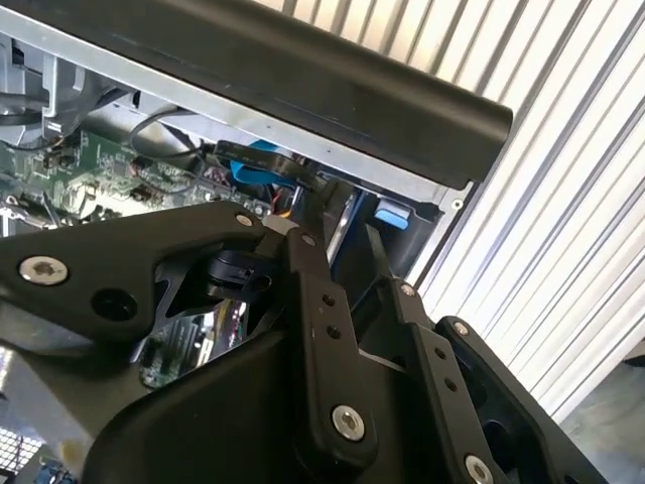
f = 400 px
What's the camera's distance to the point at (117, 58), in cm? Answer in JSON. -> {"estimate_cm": 16.7}
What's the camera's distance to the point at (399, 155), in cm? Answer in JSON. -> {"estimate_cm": 17.0}
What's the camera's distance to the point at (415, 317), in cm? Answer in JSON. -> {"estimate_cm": 11.1}
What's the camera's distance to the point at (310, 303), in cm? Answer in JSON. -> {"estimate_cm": 8.8}
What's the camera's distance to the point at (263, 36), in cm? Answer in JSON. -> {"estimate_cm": 15.8}
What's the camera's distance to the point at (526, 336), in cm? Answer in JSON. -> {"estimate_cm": 41.0}
